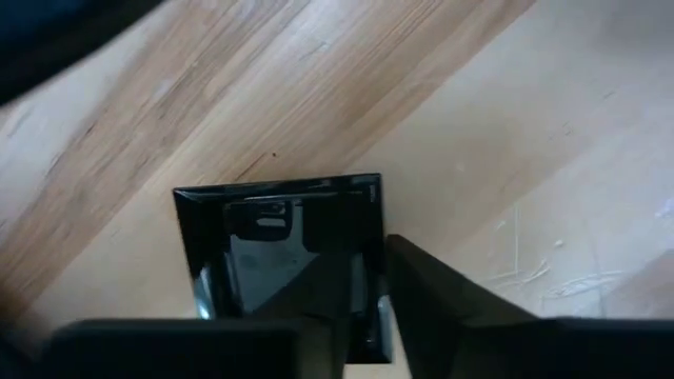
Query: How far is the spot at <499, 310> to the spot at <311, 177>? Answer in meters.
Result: 0.069 m
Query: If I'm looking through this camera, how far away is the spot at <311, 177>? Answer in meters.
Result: 0.113 m
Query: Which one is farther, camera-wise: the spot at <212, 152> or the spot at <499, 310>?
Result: the spot at <212, 152>
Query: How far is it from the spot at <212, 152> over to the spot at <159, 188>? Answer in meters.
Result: 0.024 m
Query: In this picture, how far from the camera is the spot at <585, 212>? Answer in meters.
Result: 0.109 m
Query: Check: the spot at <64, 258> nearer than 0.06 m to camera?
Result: no
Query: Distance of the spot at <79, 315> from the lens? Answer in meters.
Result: 0.134 m
